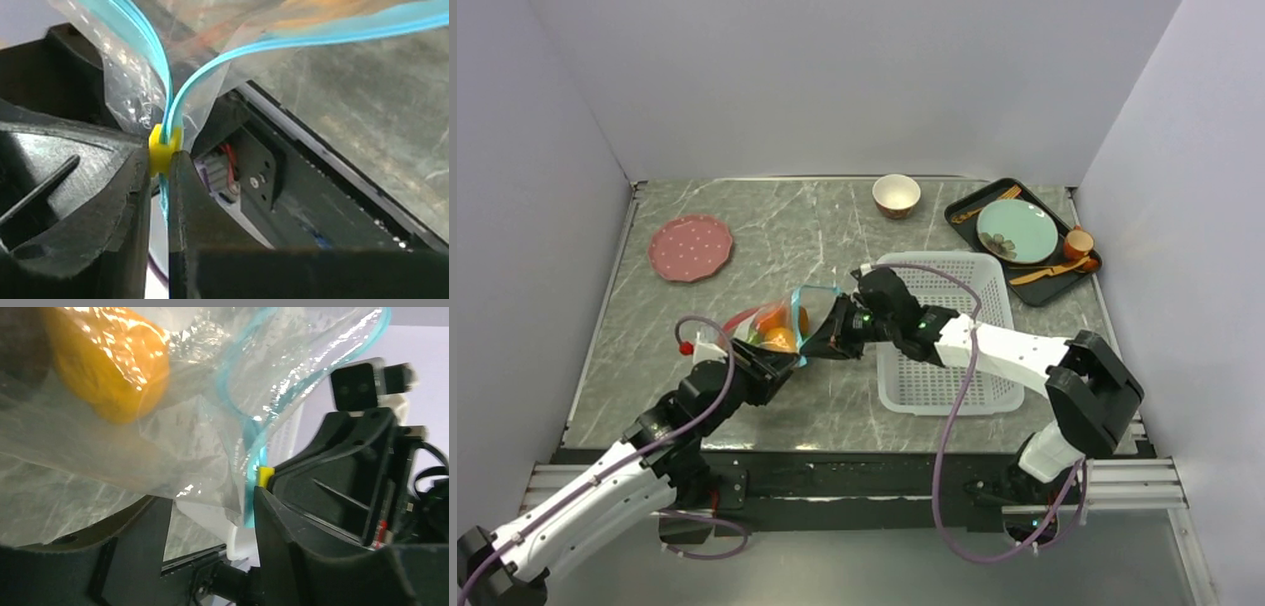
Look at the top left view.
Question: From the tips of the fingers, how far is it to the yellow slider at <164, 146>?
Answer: 0.5 cm

